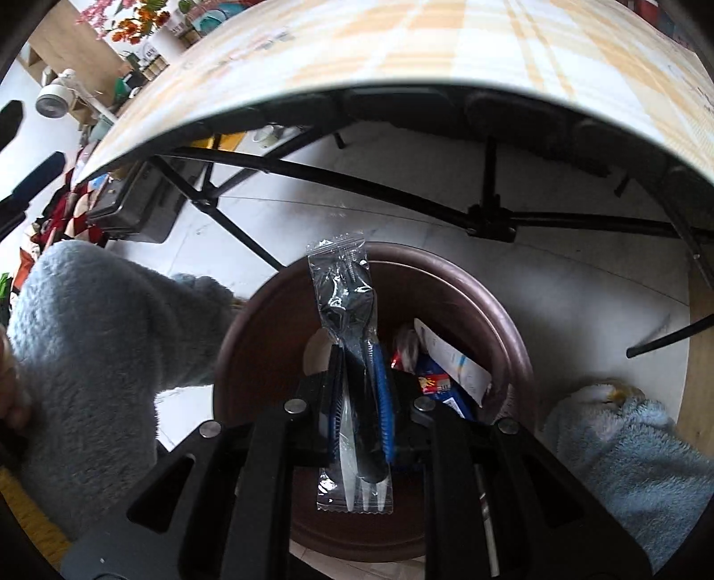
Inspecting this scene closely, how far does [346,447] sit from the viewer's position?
4.20 inches

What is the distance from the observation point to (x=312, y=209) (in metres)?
0.695

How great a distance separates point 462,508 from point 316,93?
10.6 centimetres

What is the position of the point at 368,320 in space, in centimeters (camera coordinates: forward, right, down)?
(12.6, 0.5, 1.6)

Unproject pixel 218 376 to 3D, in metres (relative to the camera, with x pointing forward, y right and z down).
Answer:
(0.213, -0.123, 0.081)

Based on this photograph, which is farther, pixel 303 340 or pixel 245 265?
pixel 245 265

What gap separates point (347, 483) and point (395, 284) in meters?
0.177

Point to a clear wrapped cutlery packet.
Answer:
(346, 295)

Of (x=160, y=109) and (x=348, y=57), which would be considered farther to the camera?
(x=160, y=109)

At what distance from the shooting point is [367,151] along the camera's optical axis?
0.721 m

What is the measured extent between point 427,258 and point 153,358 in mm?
282

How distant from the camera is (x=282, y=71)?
71mm

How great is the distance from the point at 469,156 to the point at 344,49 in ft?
2.236

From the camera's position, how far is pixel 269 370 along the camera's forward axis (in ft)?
0.877

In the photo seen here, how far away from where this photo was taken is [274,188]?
0.772m

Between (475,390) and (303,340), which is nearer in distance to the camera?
(475,390)

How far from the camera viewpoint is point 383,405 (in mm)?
80

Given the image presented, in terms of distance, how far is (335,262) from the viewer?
142 mm
